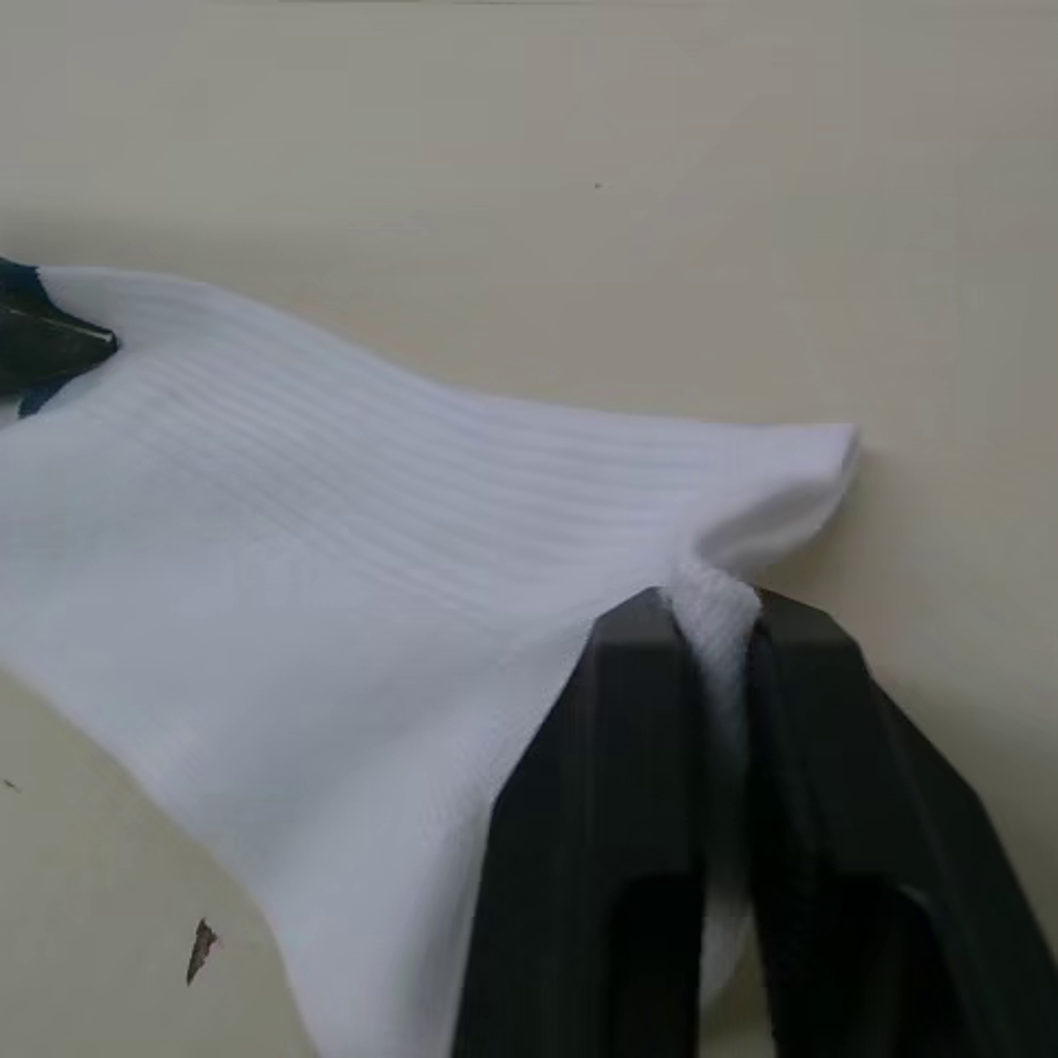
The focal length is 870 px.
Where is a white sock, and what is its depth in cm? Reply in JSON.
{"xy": [309, 574], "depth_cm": 13.4}
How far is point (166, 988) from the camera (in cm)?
11.1
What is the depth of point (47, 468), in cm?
16.5
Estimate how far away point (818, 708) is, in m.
0.068
